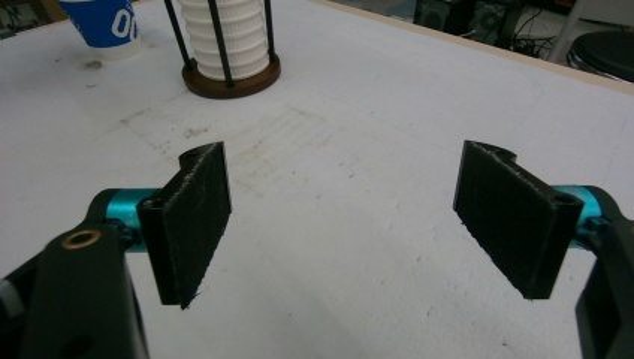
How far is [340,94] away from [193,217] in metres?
0.271

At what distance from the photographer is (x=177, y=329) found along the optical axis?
0.560ft

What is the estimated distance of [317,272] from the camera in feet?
0.632

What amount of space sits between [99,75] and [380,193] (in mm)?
349

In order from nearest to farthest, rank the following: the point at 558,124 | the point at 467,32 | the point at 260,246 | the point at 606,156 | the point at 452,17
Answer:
the point at 260,246 < the point at 606,156 < the point at 558,124 < the point at 452,17 < the point at 467,32

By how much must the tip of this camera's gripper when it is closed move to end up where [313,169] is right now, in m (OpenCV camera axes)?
(-0.012, -0.014, 0.143)

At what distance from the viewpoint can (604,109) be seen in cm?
30.7

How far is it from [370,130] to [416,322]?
6.59 inches

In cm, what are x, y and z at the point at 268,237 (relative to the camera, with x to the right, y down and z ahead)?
(-3.1, 3.8, 21.1)

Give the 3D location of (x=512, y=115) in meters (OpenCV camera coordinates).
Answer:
(0.182, -0.059, 0.302)

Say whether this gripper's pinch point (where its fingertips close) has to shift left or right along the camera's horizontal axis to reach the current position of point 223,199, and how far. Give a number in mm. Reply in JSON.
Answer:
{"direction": "left", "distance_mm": 41}

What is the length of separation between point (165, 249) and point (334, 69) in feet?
1.099

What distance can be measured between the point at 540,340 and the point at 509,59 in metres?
0.334

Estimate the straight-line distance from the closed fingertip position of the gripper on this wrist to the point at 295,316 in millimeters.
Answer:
94

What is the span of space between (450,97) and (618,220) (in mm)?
276

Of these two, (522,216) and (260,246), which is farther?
(260,246)

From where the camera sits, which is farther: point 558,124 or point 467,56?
point 467,56

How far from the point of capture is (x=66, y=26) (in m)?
0.480

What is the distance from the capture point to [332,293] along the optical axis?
183mm

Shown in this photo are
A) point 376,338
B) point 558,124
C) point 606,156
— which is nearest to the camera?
point 376,338

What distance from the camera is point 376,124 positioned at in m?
0.295

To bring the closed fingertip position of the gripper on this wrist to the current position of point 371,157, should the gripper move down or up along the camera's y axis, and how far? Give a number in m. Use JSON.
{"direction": "up", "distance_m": 0.024}

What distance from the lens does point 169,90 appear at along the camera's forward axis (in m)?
0.345

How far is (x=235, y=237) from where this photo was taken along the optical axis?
21.1 cm

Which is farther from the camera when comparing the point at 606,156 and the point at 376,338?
the point at 606,156

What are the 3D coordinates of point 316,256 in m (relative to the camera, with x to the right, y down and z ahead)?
(0.000, 0.048, 0.200)

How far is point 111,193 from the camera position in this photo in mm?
86
